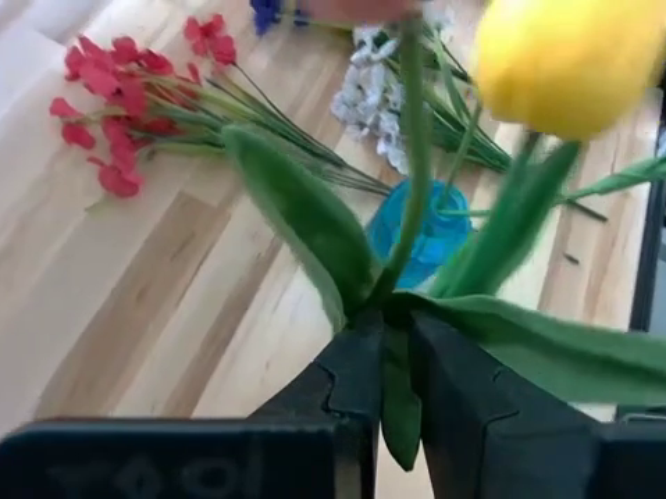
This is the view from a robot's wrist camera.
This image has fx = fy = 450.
[request] Please report the left/right offset of the blue vase at pixel (447, 228) from the gripper. [metres] Just the number. Use signs: + is right.
[reply] +0.046
[request] Moving forward 0.086 m along where it's aimed, does the hand stay short of the blue vase at pixel (447, 228)? Yes or no?
[reply] Yes
[request] Estimate how far the green flower stem at pixel (459, 160) sits to the left or right of the gripper tips. [metres] Just the number. Count right as positive.
[reply] +0.079
